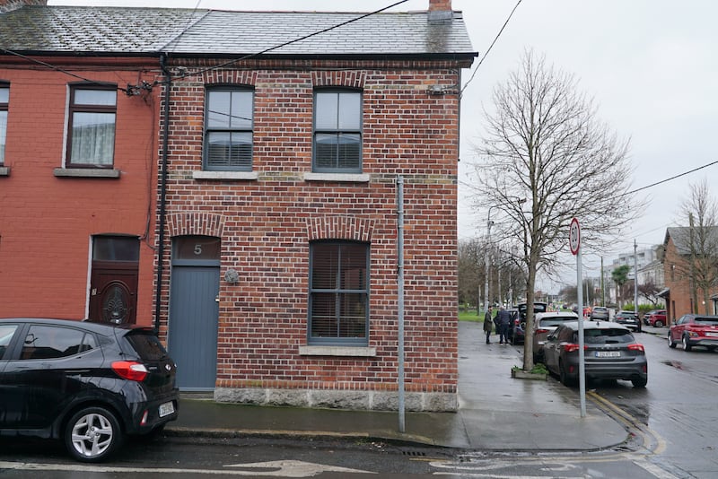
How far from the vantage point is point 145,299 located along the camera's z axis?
10.1m

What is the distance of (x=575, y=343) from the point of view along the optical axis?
13234 mm

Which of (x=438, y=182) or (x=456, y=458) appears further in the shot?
(x=438, y=182)

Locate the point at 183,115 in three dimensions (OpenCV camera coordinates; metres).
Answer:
(-3.19, -2.26, 10.40)

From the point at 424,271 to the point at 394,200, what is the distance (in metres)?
1.36

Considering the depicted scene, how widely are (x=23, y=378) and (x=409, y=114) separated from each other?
7146 mm

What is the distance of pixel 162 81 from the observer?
34.2ft

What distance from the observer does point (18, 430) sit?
6453 mm

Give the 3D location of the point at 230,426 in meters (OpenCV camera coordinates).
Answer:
(-1.84, 2.67, 8.16)

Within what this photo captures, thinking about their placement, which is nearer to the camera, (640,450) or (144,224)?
(640,450)

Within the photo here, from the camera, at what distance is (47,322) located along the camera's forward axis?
6.84 meters

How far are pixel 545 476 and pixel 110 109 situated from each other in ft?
31.0

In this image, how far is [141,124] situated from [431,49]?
5445 mm

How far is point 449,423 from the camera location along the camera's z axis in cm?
883

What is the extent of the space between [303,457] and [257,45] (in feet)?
24.5

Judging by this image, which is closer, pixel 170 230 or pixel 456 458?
pixel 456 458

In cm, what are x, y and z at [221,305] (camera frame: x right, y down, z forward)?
(-243, 116, 1007)

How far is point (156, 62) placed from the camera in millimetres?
10453

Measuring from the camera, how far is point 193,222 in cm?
1018

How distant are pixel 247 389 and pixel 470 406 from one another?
13.0ft

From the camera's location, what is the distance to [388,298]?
32.7 ft
